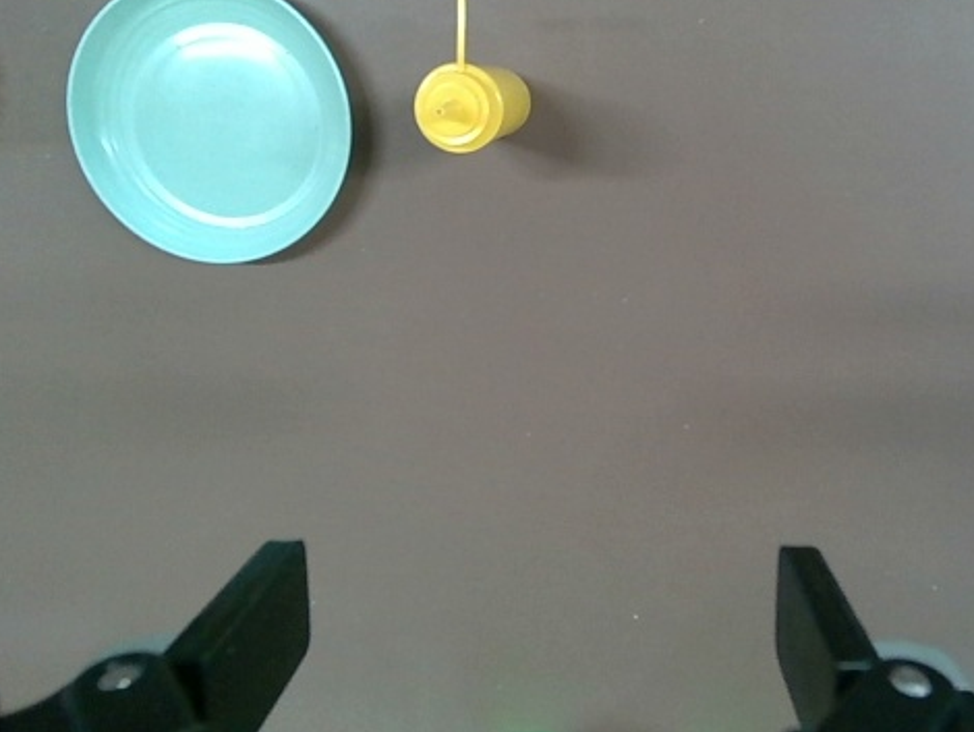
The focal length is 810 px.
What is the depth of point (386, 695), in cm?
67.5
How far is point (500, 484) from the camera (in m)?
0.628
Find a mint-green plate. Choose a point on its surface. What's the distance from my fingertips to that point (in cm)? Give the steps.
Where the fingertips would meet: at (549, 563), depth ≈ 16.4 cm
Mint-green plate: at (208, 100), depth ≈ 56.6 cm
Forward = object depth - fingertip depth = 56.6 - 16.4 = 40.2 cm
Right of the fingertips ≈ -26.9 cm
Down from the fingertips ≈ -18.1 cm
Distance = sqrt(forward^2 + right^2 + down^2) = sqrt(40.2^2 + (-26.9)^2 + (-18.1)^2) = 51.6 cm
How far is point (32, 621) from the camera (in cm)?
67.0
